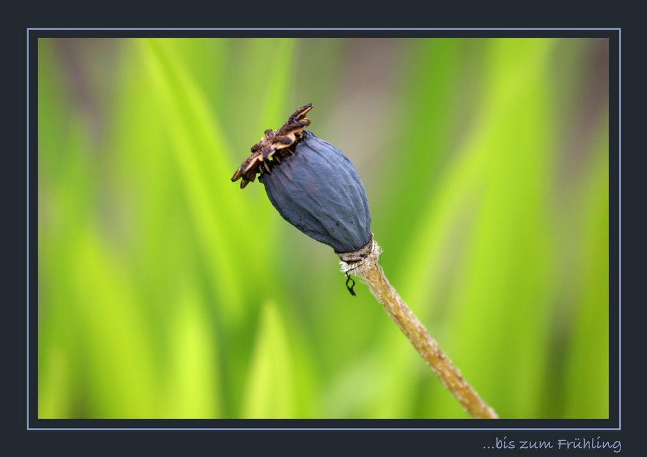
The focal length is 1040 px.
distance the plant stem @ 413,327 and the poppy seed pod @ 310,184
I need it in cm.
Answer: Straight line: 3.0 cm.
distance the spot at pixel 219,206 and the spot at pixel 208,157
I need it in cm.
Answer: Straight line: 1.3 cm.
distance the spot at pixel 338,218 and the spot at pixel 333,227
I need it in cm.
Answer: Straight line: 0.2 cm.
Need to know how much deeper the spot at pixel 219,206 is than the poppy seed pod @ 310,184. I need it in cm.
Answer: About 8.8 cm further away.
What depth does the camera see the plant stem @ 413,327 at? I need it in cm.
Answer: Roughly 17.9 cm from the viewpoint.
Which one's nearer, the spot at pixel 338,218 or the spot at pixel 208,157?
Answer: Going with the spot at pixel 338,218.
Please tell me the depth of the spot at pixel 333,227 as seen from the camera. I need it in cm.
Answer: It's roughly 18.0 cm from the lens.
